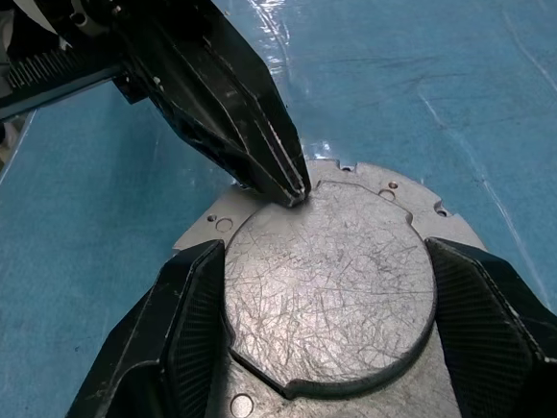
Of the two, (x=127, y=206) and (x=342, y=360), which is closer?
(x=342, y=360)

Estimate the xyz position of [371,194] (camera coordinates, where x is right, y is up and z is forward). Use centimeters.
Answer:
(2.6, 0.4, 10.8)

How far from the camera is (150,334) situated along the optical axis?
0.209 ft

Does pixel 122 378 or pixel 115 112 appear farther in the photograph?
pixel 115 112

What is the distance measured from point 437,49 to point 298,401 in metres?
0.22

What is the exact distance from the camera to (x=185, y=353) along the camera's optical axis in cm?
6.7

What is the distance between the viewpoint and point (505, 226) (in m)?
0.15

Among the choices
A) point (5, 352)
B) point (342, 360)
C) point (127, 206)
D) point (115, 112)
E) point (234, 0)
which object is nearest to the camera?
point (342, 360)

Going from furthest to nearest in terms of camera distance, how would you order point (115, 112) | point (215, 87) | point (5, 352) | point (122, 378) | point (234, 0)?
point (234, 0)
point (115, 112)
point (5, 352)
point (215, 87)
point (122, 378)

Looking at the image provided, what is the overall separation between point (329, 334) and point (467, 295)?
0.03m

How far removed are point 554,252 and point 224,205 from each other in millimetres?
122

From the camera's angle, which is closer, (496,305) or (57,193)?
(496,305)

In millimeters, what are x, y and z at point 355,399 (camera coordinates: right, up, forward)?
(16, -40, 79)

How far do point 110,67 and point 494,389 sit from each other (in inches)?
5.25

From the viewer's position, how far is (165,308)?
6.9cm

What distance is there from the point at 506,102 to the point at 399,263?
5.72 inches

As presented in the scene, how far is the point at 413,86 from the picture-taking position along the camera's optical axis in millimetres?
205

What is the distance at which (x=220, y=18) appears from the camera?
115 mm

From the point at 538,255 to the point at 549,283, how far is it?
0.038ft

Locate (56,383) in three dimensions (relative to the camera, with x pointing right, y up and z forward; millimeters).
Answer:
(-72, -57, 121)

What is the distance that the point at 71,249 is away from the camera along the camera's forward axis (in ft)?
0.51

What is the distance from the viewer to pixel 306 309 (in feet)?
0.29

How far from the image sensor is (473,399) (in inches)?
2.93
